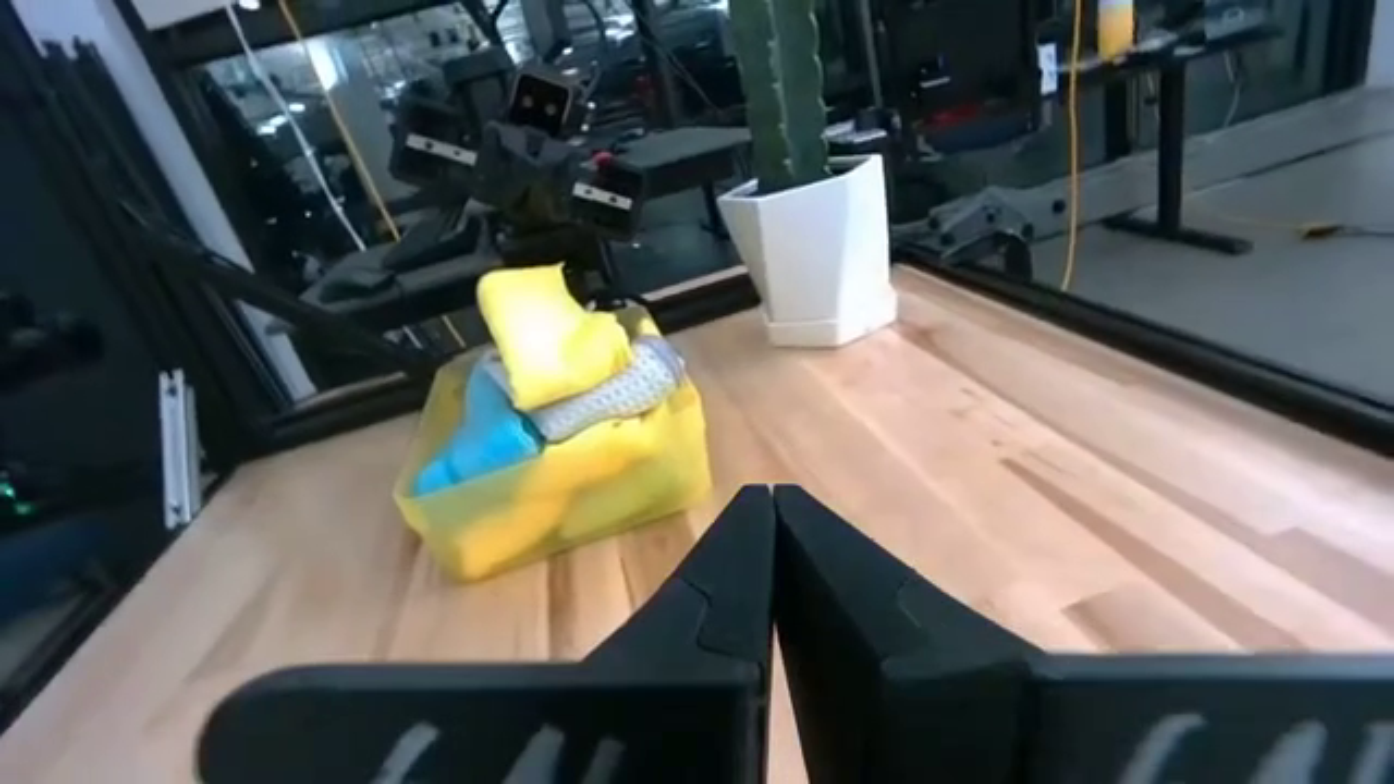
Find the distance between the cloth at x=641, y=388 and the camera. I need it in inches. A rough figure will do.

18

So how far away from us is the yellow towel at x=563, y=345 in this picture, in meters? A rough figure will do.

0.44

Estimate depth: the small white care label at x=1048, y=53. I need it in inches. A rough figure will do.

110

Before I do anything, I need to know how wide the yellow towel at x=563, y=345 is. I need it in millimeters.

67

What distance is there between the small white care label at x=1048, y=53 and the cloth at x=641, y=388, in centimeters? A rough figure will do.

304

